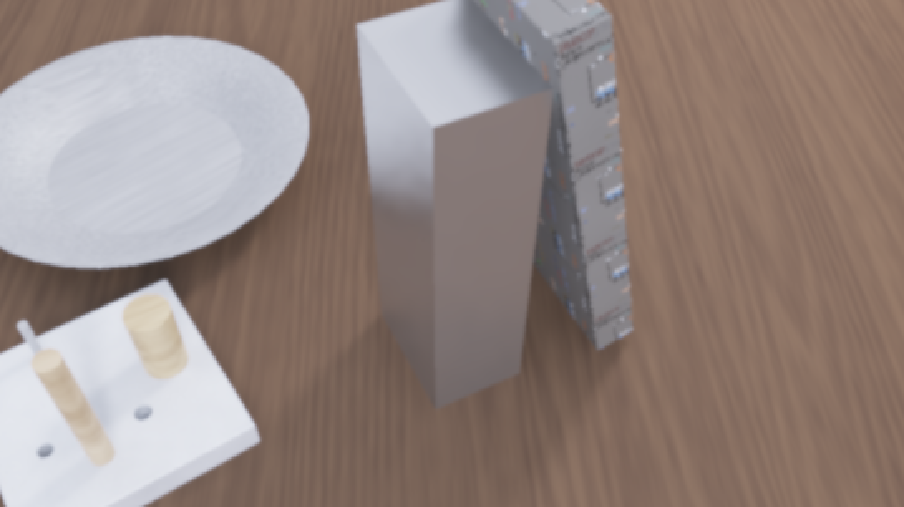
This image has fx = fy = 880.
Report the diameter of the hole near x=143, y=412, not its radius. Approximately 0.8 cm.
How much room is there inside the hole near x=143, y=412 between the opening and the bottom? Approximately 0.7 cm.
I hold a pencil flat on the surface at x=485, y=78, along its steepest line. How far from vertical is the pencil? Approximately 90°.
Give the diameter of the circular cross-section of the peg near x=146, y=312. Approximately 2.0 cm.
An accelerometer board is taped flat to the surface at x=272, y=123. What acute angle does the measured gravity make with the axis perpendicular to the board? Approximately 30°.
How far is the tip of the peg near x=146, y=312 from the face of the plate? Approximately 3.6 cm.
